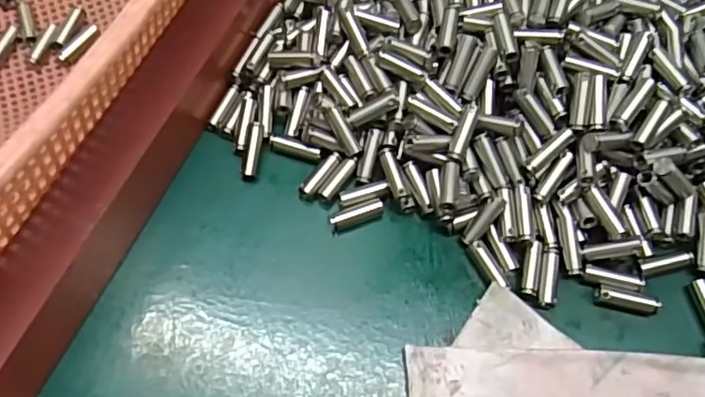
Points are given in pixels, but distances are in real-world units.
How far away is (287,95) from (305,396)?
13.6cm

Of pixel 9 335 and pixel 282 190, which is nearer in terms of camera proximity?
pixel 9 335

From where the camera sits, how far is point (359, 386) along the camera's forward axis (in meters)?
0.243

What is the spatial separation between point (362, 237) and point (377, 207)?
15 mm

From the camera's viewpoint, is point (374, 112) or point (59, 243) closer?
point (59, 243)

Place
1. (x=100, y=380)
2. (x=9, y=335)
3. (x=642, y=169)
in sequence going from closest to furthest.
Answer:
(x=9, y=335) < (x=100, y=380) < (x=642, y=169)

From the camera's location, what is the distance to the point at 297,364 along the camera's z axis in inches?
9.64

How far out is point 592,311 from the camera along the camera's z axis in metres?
0.263

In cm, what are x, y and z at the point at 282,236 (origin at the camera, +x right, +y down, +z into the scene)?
(-3.1, 1.7, 27.2)

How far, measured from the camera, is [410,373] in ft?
0.794

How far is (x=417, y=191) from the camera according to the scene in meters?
0.274

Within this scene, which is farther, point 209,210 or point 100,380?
point 209,210

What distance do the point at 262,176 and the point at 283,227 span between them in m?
0.027

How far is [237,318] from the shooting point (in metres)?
0.252

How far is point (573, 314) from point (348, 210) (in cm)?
10.5

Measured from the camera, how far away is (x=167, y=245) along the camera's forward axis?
0.875 feet

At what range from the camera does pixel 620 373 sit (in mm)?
249

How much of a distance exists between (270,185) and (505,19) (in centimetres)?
13.1

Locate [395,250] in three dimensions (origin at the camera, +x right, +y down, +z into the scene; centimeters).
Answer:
(1.9, 2.3, 27.2)

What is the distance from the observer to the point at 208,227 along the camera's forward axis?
0.894ft

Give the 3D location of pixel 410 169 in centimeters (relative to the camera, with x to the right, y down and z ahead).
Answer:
(2.6, -1.3, 27.5)

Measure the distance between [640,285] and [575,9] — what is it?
0.128 metres

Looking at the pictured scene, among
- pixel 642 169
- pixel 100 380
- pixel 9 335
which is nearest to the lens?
pixel 9 335
